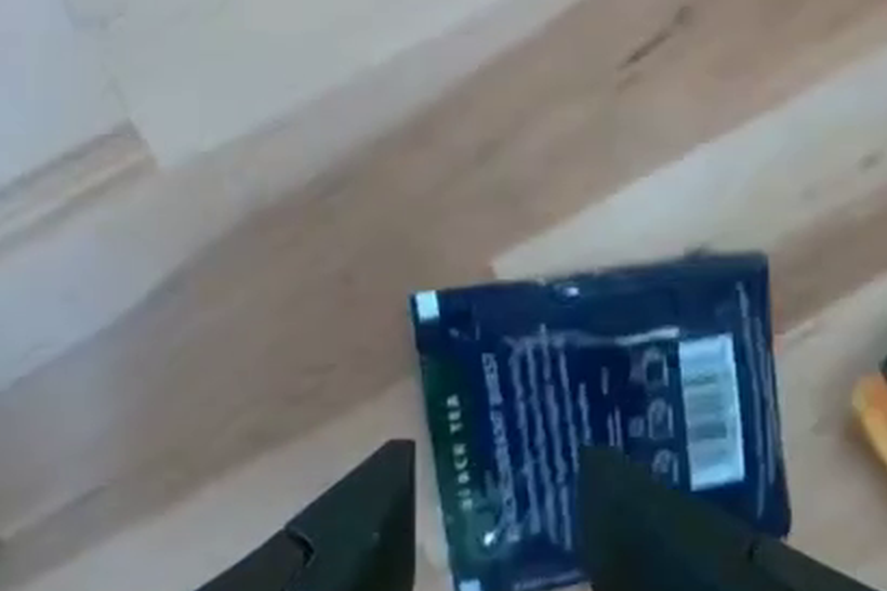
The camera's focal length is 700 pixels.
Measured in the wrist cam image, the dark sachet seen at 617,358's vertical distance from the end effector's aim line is 8 mm up.
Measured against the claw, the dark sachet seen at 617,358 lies right.
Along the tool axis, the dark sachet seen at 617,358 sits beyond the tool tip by 33 mm.
